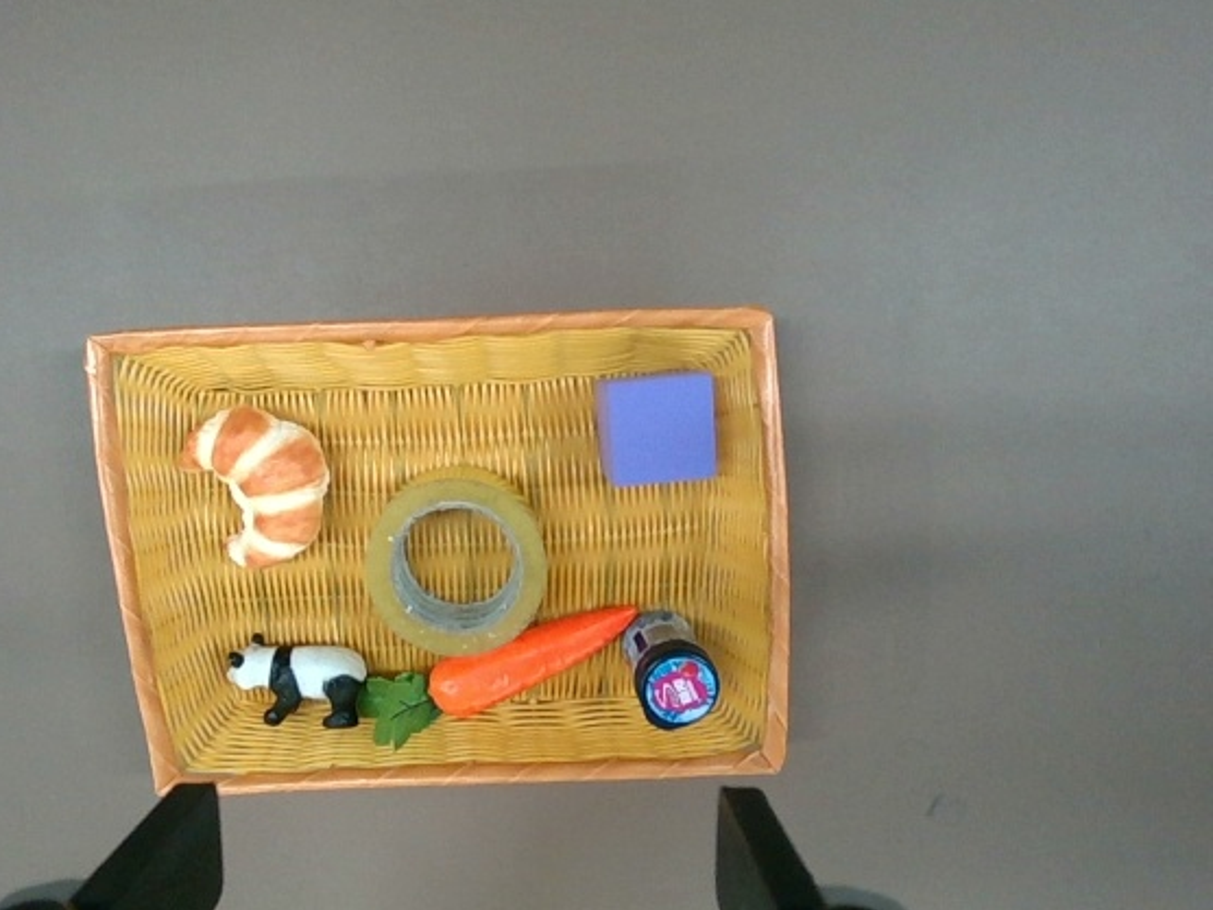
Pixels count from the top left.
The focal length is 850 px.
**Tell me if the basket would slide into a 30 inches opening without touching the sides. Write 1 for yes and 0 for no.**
1

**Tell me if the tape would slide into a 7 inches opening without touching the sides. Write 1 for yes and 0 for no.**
1

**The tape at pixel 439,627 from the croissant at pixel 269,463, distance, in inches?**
5.6

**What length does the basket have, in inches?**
15.6

